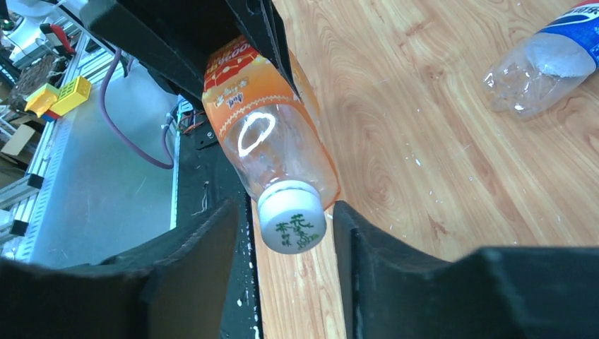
The sideways correction needed to align the end effector with the orange-labelled bottle seen at 263,119 is 1 centimeter to the left.
The forward distance from the fingertips along the gripper's pointing direction to the orange-labelled bottle seen at 263,119 is 3 centimeters.
From the viewpoint of this photo, the white cap seen at 292,219 is 13 centimeters away.
